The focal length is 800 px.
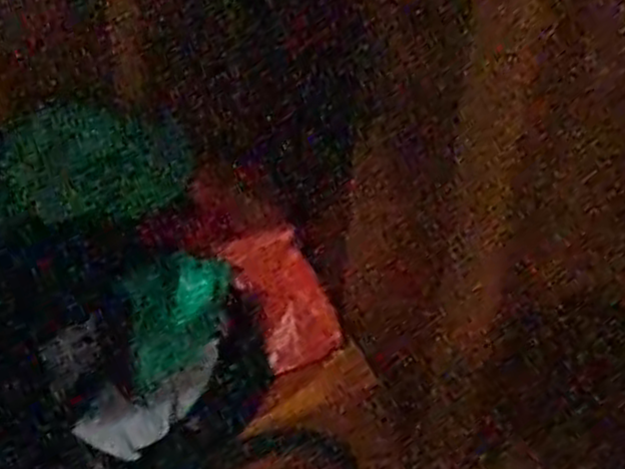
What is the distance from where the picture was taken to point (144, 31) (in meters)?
0.643

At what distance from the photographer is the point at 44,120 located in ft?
2.224

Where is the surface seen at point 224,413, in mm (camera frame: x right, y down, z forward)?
(-73, 150, 666)

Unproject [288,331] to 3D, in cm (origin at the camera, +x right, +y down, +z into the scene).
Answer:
(-2.0, 8.1, 67.0)

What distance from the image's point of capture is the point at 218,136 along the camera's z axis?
65.9cm

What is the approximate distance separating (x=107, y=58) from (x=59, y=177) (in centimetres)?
11.2

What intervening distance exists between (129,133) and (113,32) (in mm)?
85

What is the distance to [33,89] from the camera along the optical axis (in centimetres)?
67.1

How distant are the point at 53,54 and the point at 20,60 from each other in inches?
1.12

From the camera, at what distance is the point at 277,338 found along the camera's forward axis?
0.670 metres

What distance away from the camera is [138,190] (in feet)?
2.260

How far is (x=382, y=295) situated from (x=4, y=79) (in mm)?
364

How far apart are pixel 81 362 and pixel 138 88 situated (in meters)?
0.241

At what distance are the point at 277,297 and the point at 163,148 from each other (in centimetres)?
15.9

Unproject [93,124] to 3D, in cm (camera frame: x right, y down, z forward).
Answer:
(-18.8, -9.4, 68.0)

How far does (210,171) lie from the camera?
0.668 metres

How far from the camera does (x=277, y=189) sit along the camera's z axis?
25.64 inches

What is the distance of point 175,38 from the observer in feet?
2.093
